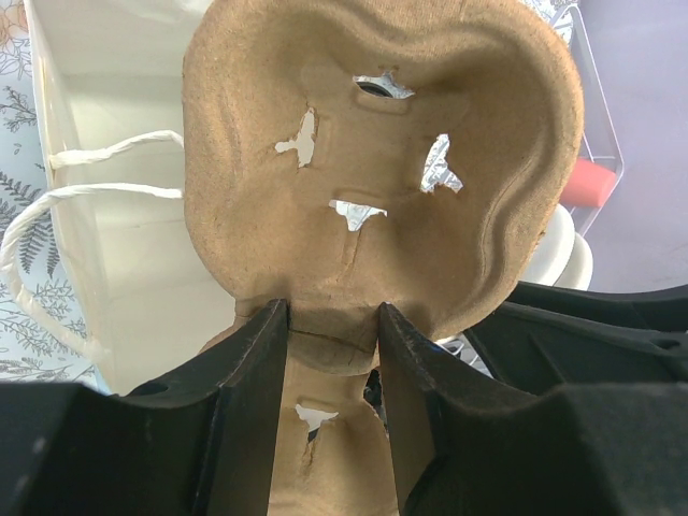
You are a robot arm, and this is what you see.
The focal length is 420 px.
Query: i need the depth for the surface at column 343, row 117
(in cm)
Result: 14.4cm
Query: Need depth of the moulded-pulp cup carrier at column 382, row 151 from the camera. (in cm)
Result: 15.1cm
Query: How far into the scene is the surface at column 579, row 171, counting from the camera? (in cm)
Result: 60.5cm
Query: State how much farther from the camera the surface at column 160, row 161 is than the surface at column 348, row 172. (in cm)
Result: 25.6cm
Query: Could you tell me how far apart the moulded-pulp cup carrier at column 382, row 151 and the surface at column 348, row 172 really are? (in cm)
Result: 1.4cm
